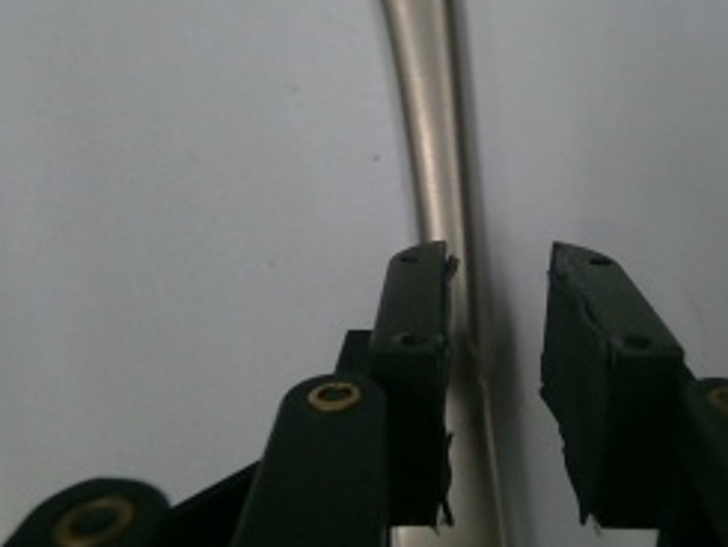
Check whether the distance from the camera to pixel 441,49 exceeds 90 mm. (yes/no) yes
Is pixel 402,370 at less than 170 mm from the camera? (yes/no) yes
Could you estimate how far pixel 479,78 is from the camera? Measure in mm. 125 mm
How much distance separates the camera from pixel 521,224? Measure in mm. 125 mm
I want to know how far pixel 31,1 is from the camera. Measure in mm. 136 mm
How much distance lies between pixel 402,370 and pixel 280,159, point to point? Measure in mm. 71 mm
